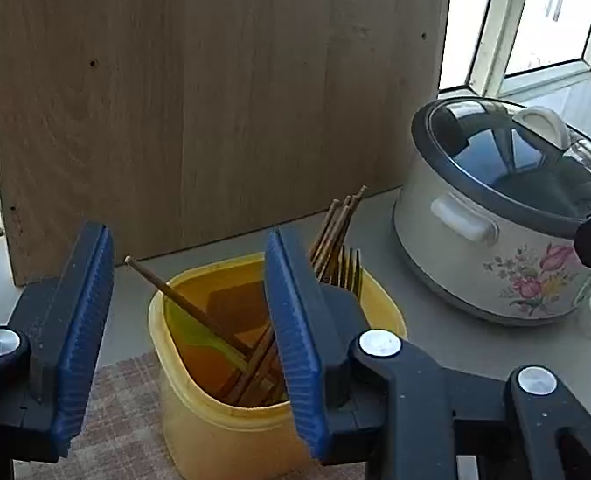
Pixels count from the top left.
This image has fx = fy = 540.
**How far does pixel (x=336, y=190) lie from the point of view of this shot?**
I'd estimate 0.655 m.

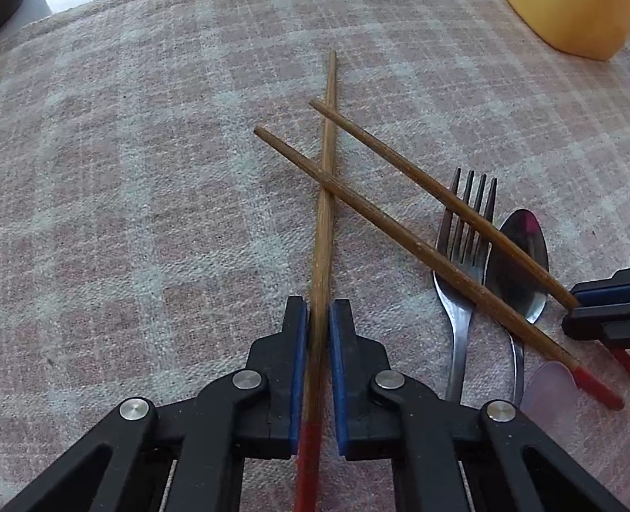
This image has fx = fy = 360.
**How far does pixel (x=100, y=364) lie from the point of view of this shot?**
I'd estimate 0.115 m.

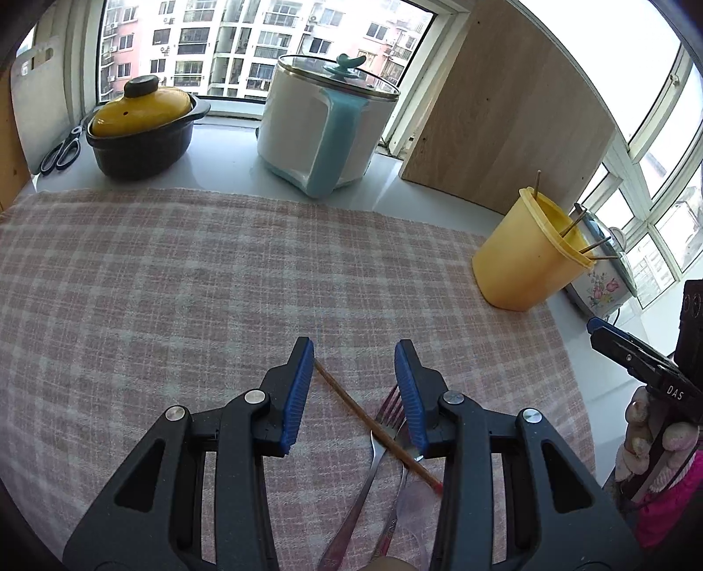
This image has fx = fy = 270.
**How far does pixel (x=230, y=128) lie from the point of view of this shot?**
I'd estimate 0.379 m.

